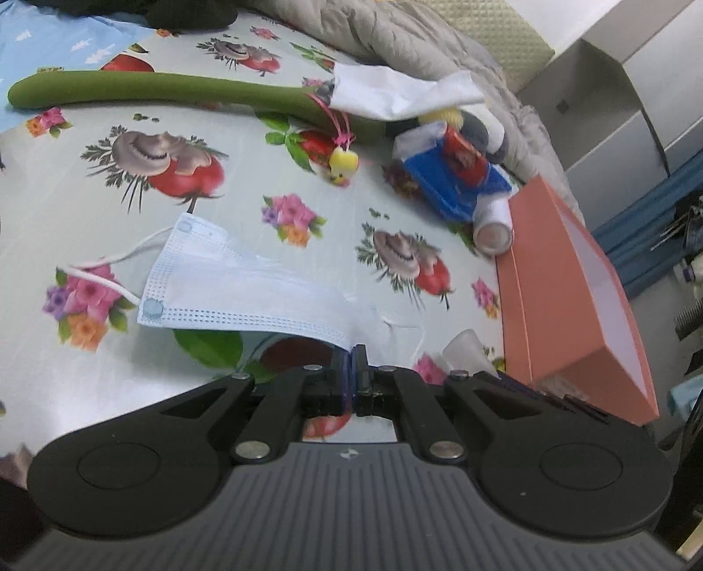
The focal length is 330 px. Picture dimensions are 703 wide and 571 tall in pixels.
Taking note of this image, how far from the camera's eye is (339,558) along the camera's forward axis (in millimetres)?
33

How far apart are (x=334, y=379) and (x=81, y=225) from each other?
18.7 centimetres

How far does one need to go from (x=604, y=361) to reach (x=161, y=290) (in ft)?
1.169

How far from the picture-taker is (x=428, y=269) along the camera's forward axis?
0.337m

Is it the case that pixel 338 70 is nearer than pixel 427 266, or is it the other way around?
pixel 427 266

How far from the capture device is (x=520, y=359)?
31.5cm

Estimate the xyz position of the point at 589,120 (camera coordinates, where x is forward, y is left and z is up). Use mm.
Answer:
(1532, -1557, 1019)

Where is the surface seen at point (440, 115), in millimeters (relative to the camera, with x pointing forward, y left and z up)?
(337, -103, 186)

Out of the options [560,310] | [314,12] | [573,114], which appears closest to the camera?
[560,310]

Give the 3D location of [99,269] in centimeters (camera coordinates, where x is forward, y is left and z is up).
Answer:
(15.5, 14.9, 0.5)

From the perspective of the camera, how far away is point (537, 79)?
61.95 inches

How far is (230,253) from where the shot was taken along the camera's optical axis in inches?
7.28

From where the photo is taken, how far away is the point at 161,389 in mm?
147

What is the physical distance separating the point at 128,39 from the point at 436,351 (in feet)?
1.639

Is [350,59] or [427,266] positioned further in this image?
[350,59]

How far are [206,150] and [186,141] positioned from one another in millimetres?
21

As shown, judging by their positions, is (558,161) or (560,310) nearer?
(560,310)

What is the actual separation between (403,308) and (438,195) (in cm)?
16.1

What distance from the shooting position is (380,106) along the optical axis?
0.338 meters

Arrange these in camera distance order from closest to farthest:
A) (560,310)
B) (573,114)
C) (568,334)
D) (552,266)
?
(568,334), (560,310), (552,266), (573,114)

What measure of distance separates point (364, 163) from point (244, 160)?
155 millimetres

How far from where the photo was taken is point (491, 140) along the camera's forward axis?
1.577 feet

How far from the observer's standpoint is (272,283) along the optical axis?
0.167 m
